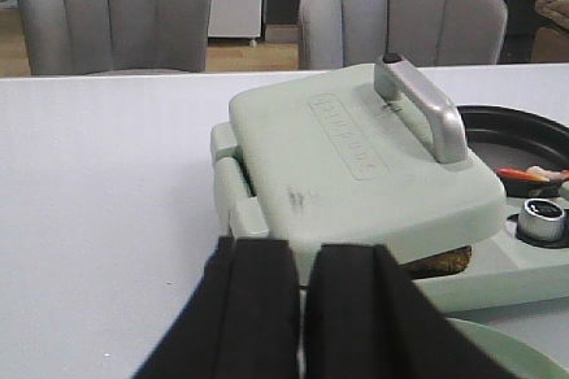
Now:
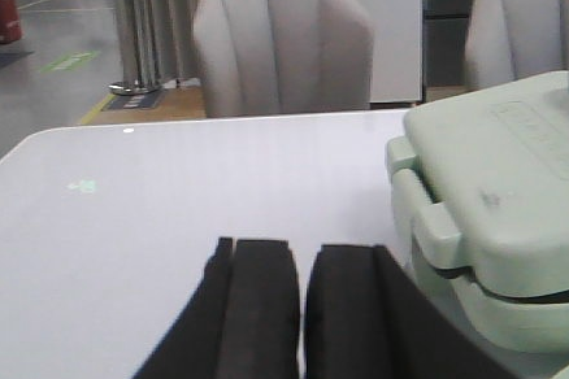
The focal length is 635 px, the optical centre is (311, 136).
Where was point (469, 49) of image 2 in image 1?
[303, 7]
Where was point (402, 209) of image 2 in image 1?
[221, 199]
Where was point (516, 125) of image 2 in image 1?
[326, 120]
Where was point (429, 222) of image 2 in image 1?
[243, 216]
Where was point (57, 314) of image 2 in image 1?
out of view
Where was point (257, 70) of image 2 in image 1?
[88, 8]
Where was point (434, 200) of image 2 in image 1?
[251, 192]
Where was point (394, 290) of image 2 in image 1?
on the gripper
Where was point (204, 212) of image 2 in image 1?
[26, 188]
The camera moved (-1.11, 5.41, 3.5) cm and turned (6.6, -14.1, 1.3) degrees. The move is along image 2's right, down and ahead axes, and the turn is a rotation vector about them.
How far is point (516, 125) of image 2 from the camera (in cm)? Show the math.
In image 1: (326, 120)
Lens distortion: small
With the camera's turn undone = (326, 120) rotated by (-6.6, 14.1, -1.3) degrees = (488, 192)
Parallax in y = 192 − 125 = 67 px
Pixels from centre = 192 − 136 = 56 px
Depth = (focal length × move down − pixels from centre × move ahead) / parallax = (635 × 5.41 − 56 × 3.5) / 67 = (3435.35 − 196) / 67 = 3239.35 / 67 = 48.3 cm
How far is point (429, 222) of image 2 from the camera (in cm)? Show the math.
In image 1: (243, 216)
Lens distortion: small
With the camera's turn undone = (243, 216) rotated by (-6.6, 14.1, -1.3) degrees = (403, 292)
Parallax in y = 292 − 222 = 70 px
Pixels from centre = 292 − 136 = 156 px
Depth = (focal length × move down − pixels from centre × move ahead) / parallax = (635 × 5.41 − 156 × 3.5) / 70 = (3435.35 − 546) / 70 = 2889.35 / 70 = 41.3 cm
